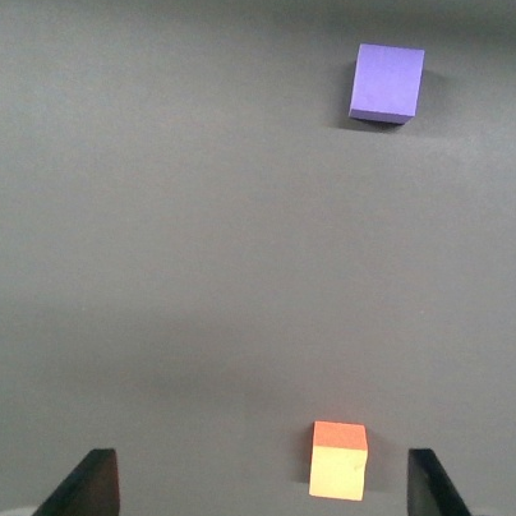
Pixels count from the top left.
Q1. Determine the distance from the orange block seen at (340,443) to the purple block seen at (388,72).
A1. Approx. 39.0 centimetres

Q2. how wide would u say the purple block seen at (388,72) is
A2. Approx. 6.1 centimetres

Q3. The orange block seen at (340,443): how wide?
A3. Approx. 6.0 centimetres

Q4. How far away from the viewer does the orange block seen at (340,443) sit?
A4. Approx. 55.4 centimetres

